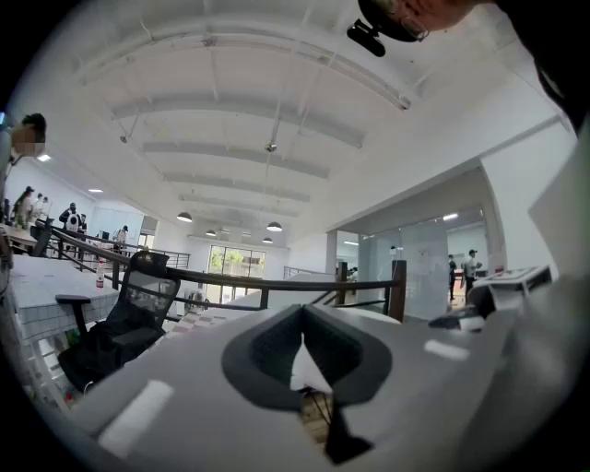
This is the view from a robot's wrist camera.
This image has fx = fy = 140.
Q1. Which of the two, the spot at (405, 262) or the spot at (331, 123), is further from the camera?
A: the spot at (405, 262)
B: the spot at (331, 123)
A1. B

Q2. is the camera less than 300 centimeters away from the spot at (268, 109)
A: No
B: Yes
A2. B

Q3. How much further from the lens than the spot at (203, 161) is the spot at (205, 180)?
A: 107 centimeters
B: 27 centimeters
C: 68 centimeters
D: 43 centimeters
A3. C

